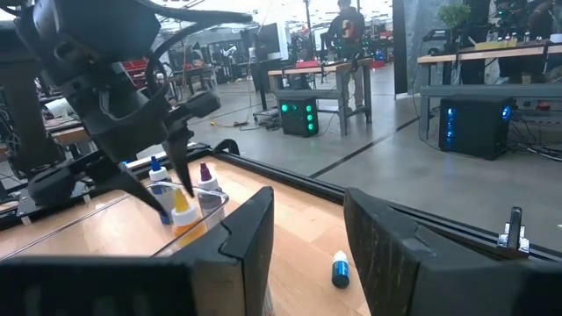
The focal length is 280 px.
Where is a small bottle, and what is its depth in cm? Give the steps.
Position in the image: (340, 266)
Opposite edges: (340, 251), (340, 288)
Size in pixels = 288 - 251 = 37 px
Actual size ~ 4.2 cm
Distance = focal length * actual size / size in pixels = 280 * 4.2 / 37 = 31.8 cm
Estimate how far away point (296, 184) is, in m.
0.54
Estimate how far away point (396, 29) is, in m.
4.37
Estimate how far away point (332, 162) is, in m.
2.70
